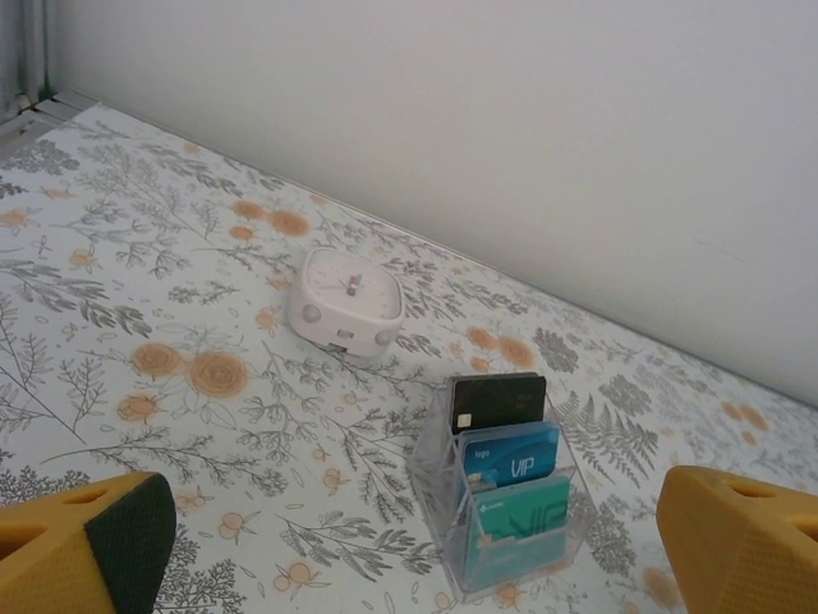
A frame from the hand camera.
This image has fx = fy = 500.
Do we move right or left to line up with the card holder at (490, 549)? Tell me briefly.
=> From what I can see, right.
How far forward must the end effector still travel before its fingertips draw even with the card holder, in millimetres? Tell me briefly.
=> 147 mm ahead.
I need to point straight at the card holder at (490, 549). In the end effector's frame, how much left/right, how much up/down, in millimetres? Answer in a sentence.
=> It's 50 mm right and 196 mm down.
